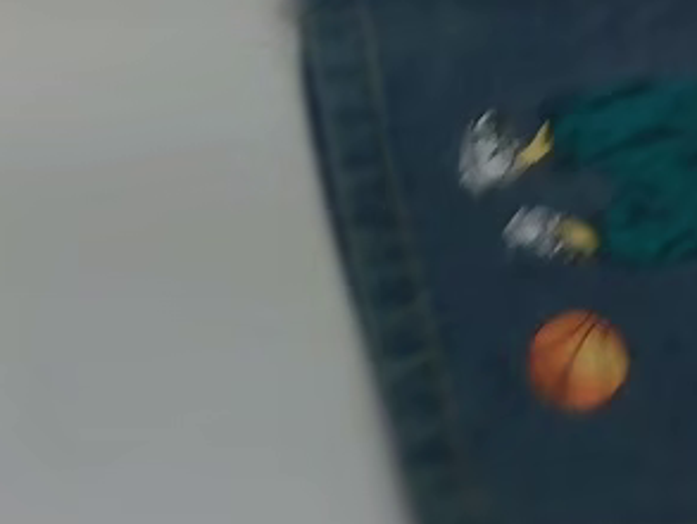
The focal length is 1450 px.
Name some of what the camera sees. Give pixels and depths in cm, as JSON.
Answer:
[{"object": "leg", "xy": [662, 229], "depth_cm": 39.2}]

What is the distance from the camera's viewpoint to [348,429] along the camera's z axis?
0.368 m

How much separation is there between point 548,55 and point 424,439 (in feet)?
0.386

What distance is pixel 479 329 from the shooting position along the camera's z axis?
14.92 inches

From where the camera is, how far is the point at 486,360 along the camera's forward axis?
0.375 m

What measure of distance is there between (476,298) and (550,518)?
0.061 m

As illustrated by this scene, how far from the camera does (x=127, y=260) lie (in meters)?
0.389

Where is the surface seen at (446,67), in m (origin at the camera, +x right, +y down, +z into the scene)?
(0.027, -0.054, 0.412)

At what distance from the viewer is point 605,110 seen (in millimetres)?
407

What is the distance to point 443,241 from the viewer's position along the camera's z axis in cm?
39.0

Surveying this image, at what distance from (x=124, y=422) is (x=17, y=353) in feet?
0.115

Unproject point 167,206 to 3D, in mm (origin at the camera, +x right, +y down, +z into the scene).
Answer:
(-49, -15, 397)

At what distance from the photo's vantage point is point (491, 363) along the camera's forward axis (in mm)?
375

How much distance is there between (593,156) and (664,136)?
2.0 centimetres

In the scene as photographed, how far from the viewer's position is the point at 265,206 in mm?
397
